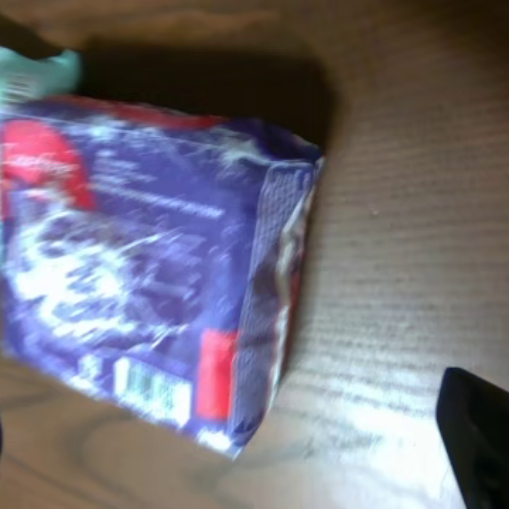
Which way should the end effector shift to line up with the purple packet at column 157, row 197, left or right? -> Left.
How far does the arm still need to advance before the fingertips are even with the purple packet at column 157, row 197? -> 7.2 cm.
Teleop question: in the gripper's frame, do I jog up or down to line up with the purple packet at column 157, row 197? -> Up.
